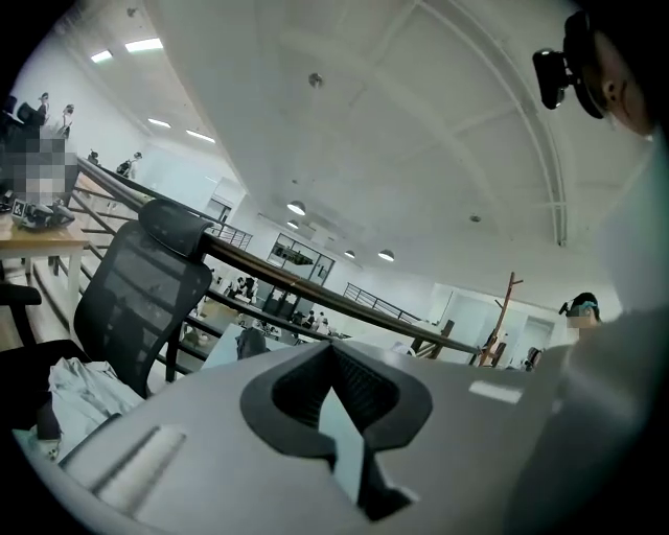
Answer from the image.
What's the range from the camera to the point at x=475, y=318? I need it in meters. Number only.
3.54
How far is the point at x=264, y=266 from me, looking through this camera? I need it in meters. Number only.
0.64
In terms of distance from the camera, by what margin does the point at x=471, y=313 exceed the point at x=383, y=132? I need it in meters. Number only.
1.50
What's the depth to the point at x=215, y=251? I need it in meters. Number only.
0.57
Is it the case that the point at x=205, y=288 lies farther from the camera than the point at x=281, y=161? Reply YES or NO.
NO
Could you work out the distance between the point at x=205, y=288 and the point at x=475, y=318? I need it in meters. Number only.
5.74
